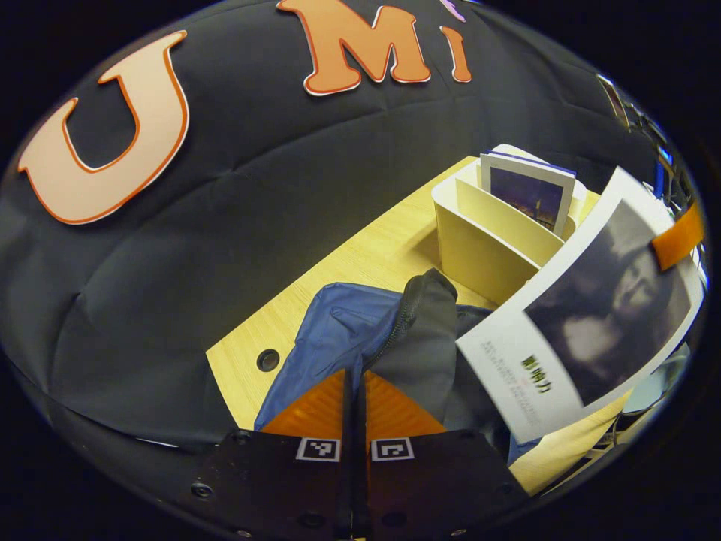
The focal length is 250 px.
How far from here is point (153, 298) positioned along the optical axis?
1.050 feet

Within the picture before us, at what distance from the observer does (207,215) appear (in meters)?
0.325

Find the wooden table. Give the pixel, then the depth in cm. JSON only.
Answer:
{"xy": [347, 263], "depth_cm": 57.2}

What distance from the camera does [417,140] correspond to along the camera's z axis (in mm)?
545

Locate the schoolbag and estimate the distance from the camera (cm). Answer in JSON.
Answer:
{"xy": [347, 330], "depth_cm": 33.5}

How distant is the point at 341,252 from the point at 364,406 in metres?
0.522

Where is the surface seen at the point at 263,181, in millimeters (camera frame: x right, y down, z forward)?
(-162, -173, 357)

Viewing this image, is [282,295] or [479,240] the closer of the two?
[479,240]

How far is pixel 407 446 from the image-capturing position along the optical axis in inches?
2.38

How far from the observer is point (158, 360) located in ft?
1.169

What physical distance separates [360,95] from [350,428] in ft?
1.755

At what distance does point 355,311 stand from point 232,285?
0.909ft

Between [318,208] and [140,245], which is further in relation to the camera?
[318,208]

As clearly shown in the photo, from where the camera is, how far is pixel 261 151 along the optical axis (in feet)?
1.034

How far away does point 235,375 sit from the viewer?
437 millimetres

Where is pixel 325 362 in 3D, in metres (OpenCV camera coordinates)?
(-0.047, 0.144, 0.306)

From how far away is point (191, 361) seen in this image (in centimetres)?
44.6

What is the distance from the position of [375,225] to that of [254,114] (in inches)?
17.44

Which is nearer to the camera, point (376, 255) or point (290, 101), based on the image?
point (290, 101)
